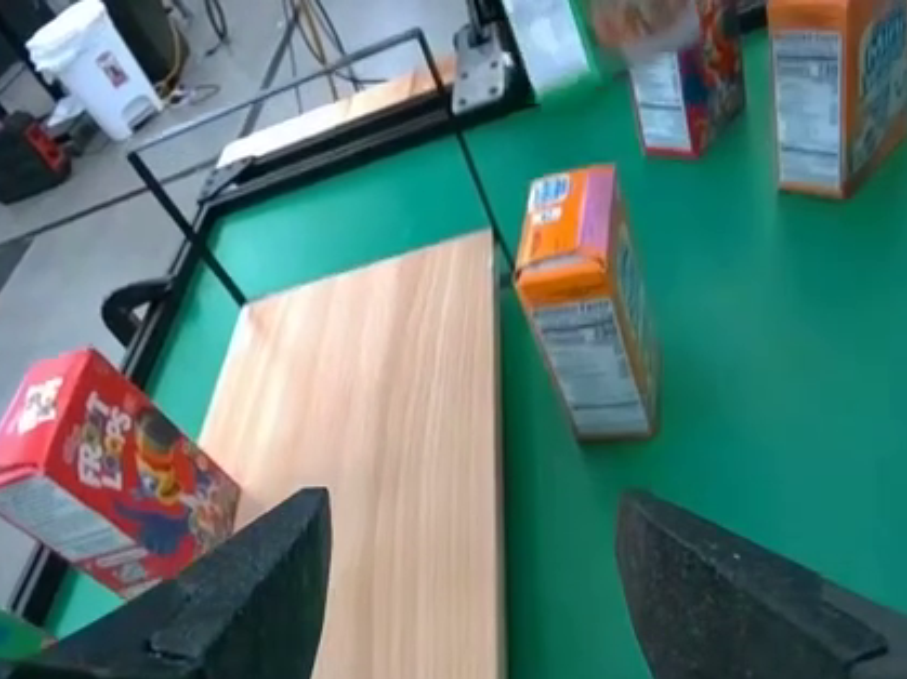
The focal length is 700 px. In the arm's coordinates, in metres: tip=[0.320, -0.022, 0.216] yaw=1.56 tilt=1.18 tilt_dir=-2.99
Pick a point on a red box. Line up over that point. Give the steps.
Red box: at (94, 476)
Spot straight below the gripper: below the picture
Gap right in the picture ≈ -0.189 m
Gap up in the picture ≈ 0.124 m
Picture right, in the arm's axes = (cos(yaw), sin(yaw)) = (cos(1.56), sin(1.56)) = (0.011, 1.000)
Picture up, in the arm's axes = (-sin(yaw), cos(yaw)) = (-1.000, 0.011)
Move = gap right * picture right + gap up * picture up = -0.189 * (0.011, 1.000) + 0.124 * (-1.000, 0.011) = (-0.126, -0.188) m
Target = tip + move = (0.320, -0.022) + (-0.126, -0.188) = (0.194, -0.210) m
Length of the move = sqrt((-0.126)^2 + (-0.188)^2) = 0.226 m
Lined up before moving (within 0.02 m)? 0.226 >= 0.02, so no
